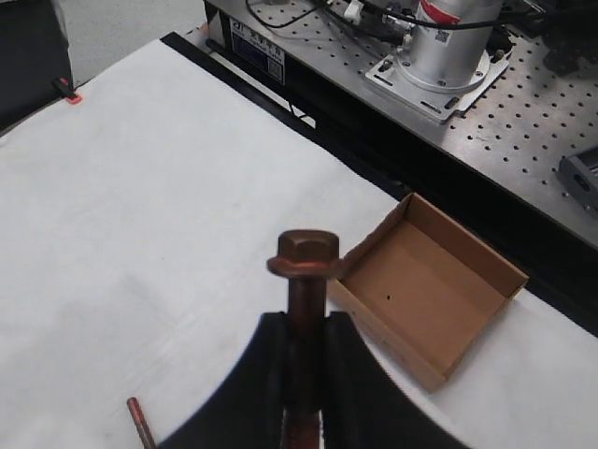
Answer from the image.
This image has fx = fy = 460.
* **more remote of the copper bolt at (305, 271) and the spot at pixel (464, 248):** spot at pixel (464, 248)
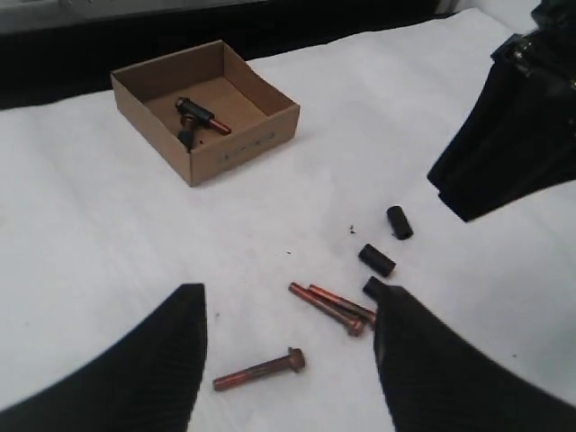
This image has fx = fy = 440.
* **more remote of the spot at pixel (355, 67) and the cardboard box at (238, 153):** spot at pixel (355, 67)
